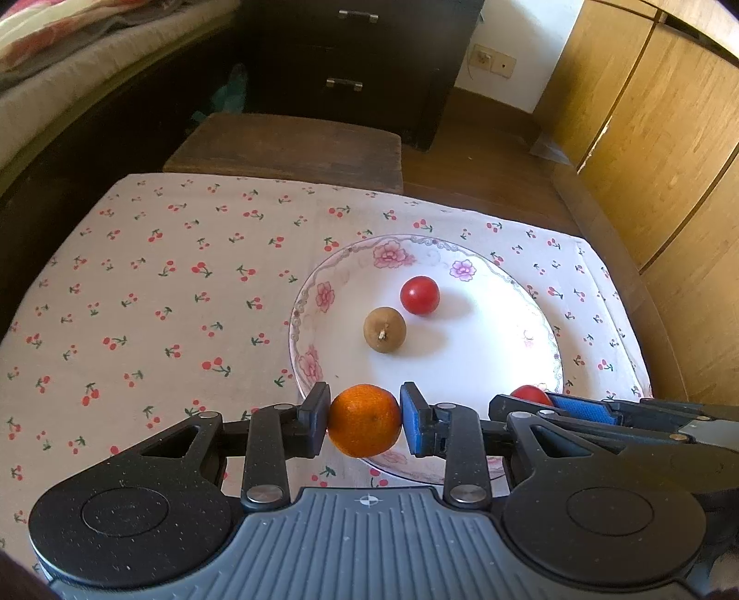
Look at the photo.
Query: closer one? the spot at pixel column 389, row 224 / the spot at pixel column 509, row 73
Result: The spot at pixel column 389, row 224.
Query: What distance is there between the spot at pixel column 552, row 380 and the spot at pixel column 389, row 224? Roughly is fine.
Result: 199 mm.
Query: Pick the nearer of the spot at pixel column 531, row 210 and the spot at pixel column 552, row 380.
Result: The spot at pixel column 552, row 380.
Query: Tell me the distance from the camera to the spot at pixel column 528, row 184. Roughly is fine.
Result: 975 mm.
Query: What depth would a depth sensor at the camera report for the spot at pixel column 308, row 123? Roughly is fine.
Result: 415 mm.
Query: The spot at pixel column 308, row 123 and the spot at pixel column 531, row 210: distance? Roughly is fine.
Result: 723 mm.
